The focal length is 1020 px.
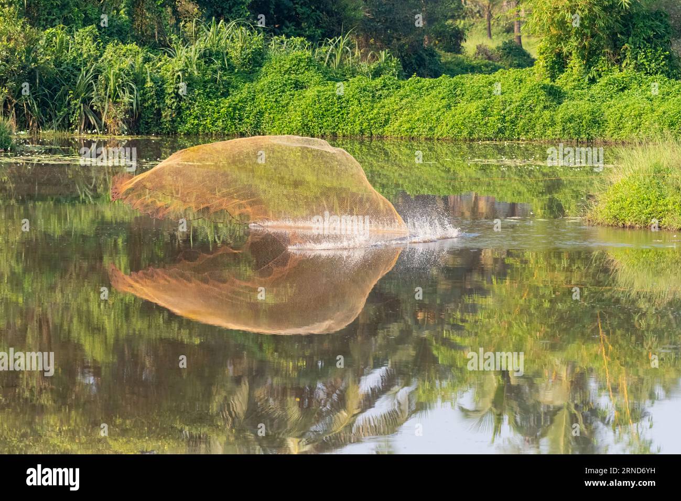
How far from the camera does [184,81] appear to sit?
29734 millimetres

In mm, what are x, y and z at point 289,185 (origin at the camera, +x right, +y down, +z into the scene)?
(-638, -808, 12641)

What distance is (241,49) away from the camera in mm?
32530

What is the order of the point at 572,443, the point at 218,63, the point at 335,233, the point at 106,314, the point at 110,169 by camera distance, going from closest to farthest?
the point at 572,443 < the point at 106,314 < the point at 335,233 < the point at 110,169 < the point at 218,63

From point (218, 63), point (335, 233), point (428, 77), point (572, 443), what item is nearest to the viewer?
point (572, 443)

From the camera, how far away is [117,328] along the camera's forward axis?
8290 mm

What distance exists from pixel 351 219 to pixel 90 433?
708cm

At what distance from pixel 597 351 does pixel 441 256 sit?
4.16m

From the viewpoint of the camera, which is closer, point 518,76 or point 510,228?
point 510,228

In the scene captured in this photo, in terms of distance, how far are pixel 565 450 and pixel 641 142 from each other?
834 inches

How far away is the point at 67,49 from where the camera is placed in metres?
30.4

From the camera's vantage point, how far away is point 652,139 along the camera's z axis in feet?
74.3

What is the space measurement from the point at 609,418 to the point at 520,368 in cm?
110

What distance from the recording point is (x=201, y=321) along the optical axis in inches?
339

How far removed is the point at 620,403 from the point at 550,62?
2750 centimetres

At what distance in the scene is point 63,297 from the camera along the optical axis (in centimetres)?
934

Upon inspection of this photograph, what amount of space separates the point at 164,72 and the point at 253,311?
2207 cm

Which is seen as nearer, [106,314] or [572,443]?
[572,443]

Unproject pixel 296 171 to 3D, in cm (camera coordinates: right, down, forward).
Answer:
(-54, -97, 1255)

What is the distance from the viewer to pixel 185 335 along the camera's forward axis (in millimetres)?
8110

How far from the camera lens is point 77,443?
5.83 meters

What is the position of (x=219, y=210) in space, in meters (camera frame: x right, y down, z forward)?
(-1.55, -0.52, 13.05)

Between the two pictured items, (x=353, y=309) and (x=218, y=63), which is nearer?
(x=353, y=309)
